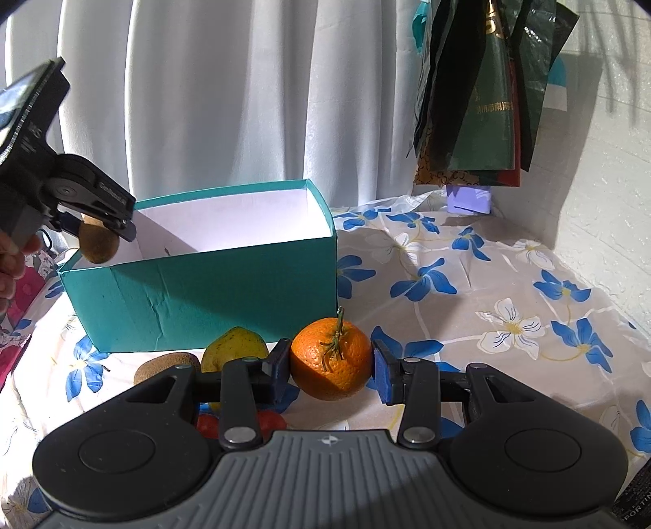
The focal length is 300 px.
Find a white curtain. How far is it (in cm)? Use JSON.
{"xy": [228, 102], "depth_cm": 45.9}
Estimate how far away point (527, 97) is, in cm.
28.3
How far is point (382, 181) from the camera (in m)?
0.606
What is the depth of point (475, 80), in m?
0.296
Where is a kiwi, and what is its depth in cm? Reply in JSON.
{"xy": [98, 244], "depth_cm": 21.2}
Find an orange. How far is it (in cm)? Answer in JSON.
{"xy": [332, 362], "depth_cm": 11.6}
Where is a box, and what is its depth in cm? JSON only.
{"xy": [228, 293], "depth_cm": 25.6}
